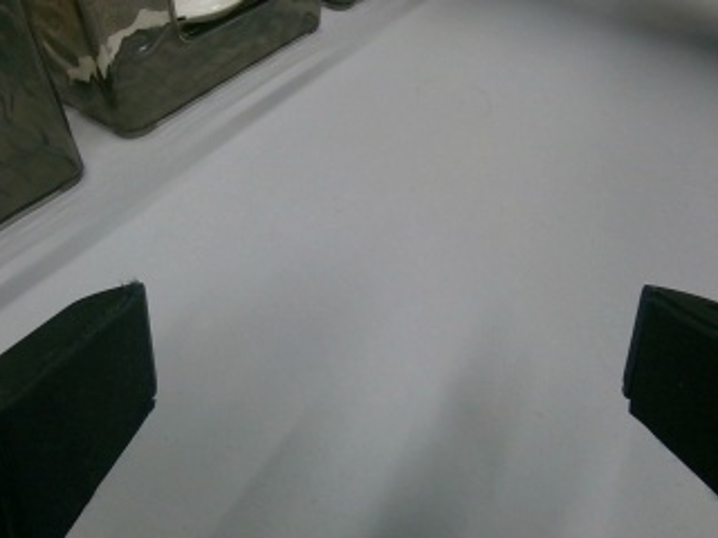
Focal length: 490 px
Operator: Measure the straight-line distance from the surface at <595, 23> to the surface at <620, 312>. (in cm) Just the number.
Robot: 25.6
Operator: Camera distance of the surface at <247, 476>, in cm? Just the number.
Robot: 13.0
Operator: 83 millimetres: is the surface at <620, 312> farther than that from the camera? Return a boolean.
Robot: true
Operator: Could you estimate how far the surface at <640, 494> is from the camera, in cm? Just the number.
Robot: 14.0
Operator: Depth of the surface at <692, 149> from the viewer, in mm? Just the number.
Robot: 254
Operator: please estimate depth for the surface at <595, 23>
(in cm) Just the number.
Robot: 34.1
